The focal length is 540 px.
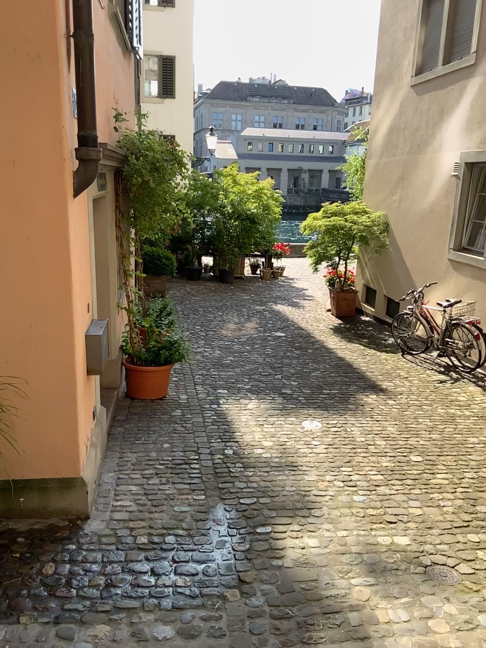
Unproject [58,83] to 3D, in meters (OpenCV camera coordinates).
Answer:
(-0.93, -1.19, 2.70)

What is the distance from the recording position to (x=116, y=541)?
313cm

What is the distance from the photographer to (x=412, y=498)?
3.77 metres

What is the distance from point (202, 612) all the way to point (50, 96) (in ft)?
8.75

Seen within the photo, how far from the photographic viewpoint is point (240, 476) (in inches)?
157

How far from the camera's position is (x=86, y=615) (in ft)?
8.44

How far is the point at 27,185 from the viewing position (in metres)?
2.84

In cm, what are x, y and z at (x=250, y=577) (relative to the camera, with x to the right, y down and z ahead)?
(4, 137, 290)

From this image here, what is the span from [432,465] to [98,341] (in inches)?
109

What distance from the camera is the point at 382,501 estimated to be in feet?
12.2

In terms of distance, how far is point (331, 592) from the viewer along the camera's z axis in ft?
9.20

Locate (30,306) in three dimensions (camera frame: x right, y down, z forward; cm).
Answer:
(-119, -9, 299)

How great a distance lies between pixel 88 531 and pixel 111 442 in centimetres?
125

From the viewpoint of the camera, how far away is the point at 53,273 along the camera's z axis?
2941 millimetres

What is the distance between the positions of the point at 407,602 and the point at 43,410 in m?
2.24

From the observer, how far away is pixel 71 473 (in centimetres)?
334

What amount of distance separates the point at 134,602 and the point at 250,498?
118cm

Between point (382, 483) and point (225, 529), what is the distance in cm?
131
